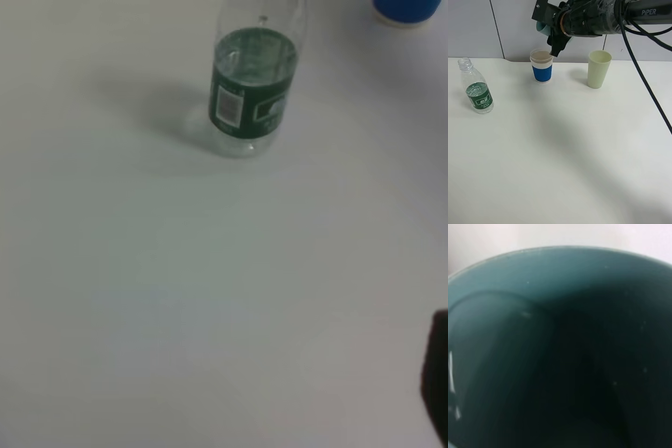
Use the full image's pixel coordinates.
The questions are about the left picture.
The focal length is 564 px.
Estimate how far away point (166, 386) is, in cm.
33.0
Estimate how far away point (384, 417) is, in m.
0.115
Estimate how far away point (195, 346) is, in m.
0.346
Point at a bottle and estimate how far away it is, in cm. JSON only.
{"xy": [253, 89], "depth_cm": 38.2}
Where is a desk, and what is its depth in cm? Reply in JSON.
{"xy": [86, 262], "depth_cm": 38.2}
